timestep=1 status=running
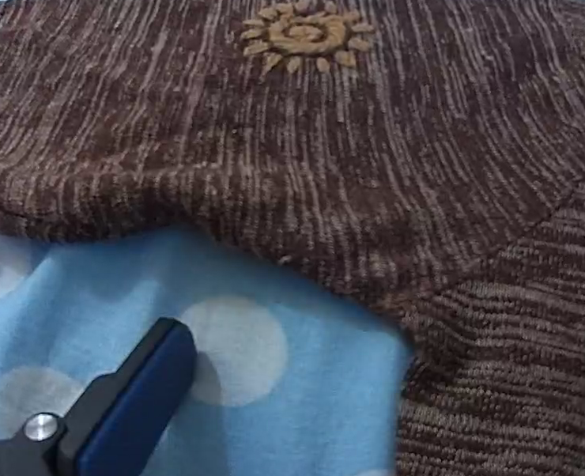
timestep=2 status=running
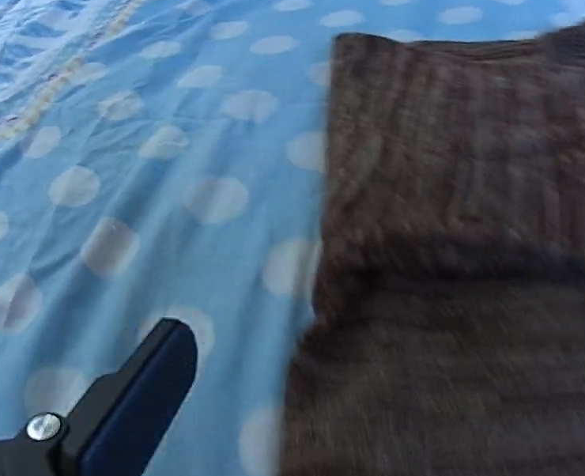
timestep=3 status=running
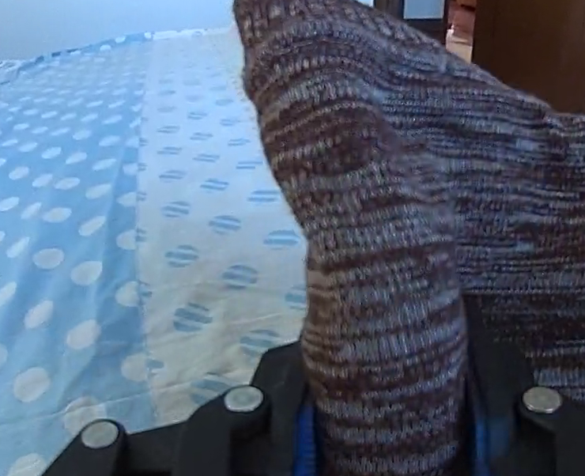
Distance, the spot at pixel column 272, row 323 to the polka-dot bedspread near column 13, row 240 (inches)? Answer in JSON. {"estimate_in": 9.3}
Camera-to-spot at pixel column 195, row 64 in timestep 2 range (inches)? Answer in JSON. {"estimate_in": 11.5}
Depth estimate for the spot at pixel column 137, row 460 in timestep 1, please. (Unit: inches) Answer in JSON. {"estimate_in": 3.3}
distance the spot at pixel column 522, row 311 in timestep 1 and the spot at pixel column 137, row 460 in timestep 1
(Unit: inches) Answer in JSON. {"estimate_in": 3.5}
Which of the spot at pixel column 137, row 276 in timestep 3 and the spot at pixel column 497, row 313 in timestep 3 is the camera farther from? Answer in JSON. {"estimate": "spot at pixel column 137, row 276 in timestep 3"}
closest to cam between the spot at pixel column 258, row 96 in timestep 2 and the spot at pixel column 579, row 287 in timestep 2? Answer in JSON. {"estimate": "spot at pixel column 579, row 287 in timestep 2"}
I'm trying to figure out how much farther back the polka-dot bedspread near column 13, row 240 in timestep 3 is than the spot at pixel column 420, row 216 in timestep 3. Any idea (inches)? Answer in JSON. {"estimate_in": 10.6}
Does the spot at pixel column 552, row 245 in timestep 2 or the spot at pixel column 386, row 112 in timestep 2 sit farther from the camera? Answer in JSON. {"estimate": "spot at pixel column 386, row 112 in timestep 2"}
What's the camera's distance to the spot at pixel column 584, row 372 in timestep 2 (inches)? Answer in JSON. {"estimate_in": 5.0}
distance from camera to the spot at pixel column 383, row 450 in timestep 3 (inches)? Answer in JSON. {"estimate_in": 3.0}
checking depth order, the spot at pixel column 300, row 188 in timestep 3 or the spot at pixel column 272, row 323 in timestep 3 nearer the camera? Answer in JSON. {"estimate": "spot at pixel column 300, row 188 in timestep 3"}
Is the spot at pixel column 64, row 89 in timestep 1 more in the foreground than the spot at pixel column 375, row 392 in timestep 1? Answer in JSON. {"estimate": false}
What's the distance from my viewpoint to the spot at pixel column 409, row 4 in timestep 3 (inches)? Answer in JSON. {"estimate_in": 143.7}
